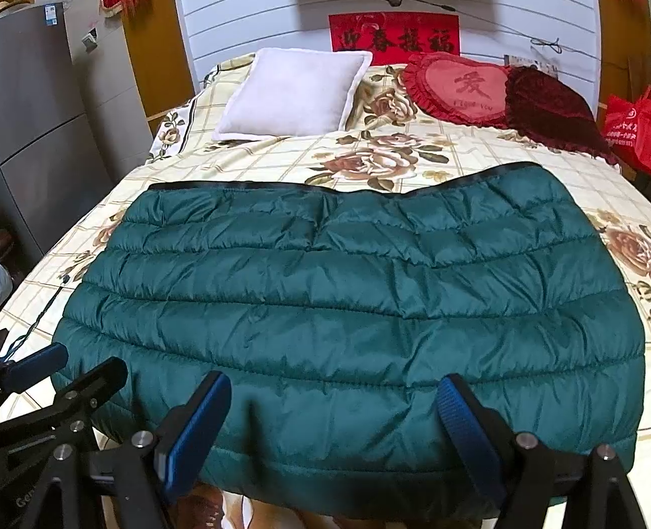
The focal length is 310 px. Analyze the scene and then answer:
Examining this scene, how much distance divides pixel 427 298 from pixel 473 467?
0.353 ft

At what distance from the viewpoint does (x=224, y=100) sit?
91.5cm

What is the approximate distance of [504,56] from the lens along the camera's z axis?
2.722 ft

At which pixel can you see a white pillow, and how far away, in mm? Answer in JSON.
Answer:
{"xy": [295, 96], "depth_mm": 788}

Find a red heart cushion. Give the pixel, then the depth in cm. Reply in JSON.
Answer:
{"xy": [466, 87], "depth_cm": 86.1}

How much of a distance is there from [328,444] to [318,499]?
34mm

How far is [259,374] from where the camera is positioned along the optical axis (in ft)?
0.472

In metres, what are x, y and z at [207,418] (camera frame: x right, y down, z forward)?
(-0.040, 0.050, 0.087)

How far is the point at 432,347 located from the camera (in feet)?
0.478

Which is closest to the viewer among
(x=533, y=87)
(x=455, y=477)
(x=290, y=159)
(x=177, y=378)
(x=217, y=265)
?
(x=455, y=477)

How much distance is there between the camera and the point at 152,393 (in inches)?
5.74

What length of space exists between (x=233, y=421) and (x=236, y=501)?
0.084 meters

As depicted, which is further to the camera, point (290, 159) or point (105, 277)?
point (290, 159)

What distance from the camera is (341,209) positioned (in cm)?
23.8

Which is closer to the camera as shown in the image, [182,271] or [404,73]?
[182,271]

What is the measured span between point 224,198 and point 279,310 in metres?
0.150

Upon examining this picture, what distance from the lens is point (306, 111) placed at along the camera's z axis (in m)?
0.785

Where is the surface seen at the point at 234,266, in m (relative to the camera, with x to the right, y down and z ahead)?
(-0.057, 0.001, 0.190)

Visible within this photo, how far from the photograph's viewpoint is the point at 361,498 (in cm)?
11.5
